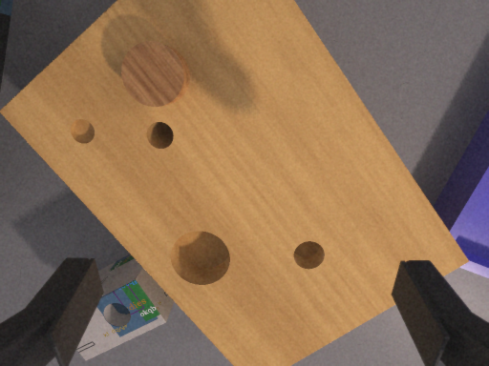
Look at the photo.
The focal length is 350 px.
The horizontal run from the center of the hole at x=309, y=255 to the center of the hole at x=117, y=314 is 4.7 inches.
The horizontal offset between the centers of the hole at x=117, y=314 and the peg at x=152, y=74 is 5.5 inches.
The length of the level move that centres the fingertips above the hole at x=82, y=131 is 3.6 inches.
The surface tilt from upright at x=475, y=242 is 90°.
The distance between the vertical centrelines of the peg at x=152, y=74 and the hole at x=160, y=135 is 1.1 inches.
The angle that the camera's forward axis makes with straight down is 16°.
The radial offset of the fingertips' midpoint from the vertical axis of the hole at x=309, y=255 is 1.6 inches.
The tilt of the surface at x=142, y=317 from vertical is 90°.
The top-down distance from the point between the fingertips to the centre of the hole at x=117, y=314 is 4.2 inches.
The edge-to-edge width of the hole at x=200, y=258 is 1.3 inches.
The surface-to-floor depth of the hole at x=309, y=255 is 0.5 inches.
